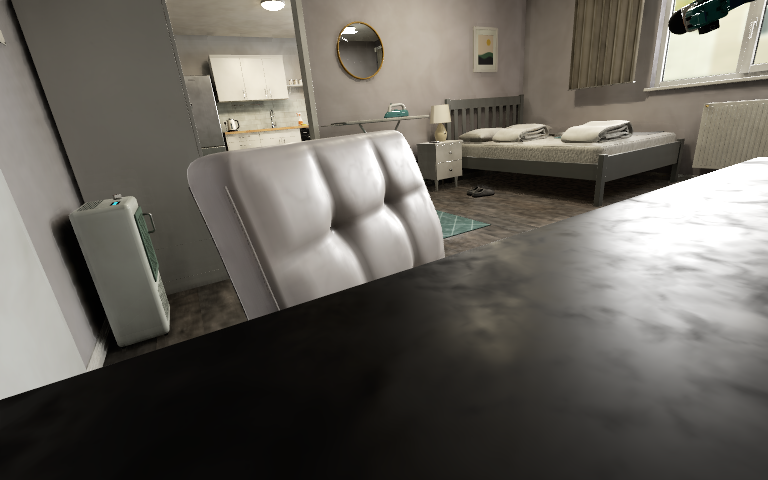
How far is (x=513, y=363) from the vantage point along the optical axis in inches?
6.40

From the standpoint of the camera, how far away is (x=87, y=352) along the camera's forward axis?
53.80 inches

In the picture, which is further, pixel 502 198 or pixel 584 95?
pixel 584 95

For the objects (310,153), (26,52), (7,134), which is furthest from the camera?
(26,52)

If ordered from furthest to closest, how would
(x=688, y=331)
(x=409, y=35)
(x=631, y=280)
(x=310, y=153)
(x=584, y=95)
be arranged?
(x=584, y=95) → (x=409, y=35) → (x=310, y=153) → (x=631, y=280) → (x=688, y=331)

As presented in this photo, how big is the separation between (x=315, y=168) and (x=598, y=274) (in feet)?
0.988

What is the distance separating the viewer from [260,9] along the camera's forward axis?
5.287 m

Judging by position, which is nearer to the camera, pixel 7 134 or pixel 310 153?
pixel 310 153

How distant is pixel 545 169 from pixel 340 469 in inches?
146.43

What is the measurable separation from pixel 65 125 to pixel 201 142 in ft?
16.221

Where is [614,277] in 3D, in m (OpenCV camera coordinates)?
(0.153, 0.025, 0.234)

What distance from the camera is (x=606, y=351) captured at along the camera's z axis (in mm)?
165

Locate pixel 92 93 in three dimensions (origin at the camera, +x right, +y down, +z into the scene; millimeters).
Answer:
(-1395, -701, 1681)

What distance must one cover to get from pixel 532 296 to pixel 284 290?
0.214 meters

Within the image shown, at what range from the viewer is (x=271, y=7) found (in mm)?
5005

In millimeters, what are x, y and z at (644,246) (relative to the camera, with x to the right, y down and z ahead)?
(206, 5, 278)

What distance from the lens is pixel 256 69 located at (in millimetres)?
6622

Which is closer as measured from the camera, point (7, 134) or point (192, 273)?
point (7, 134)

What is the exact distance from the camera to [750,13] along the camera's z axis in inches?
119.84

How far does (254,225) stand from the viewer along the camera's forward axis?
31.7cm

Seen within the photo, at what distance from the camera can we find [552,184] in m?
4.066

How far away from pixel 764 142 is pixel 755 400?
14.227 ft

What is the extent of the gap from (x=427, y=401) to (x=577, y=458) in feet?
0.179
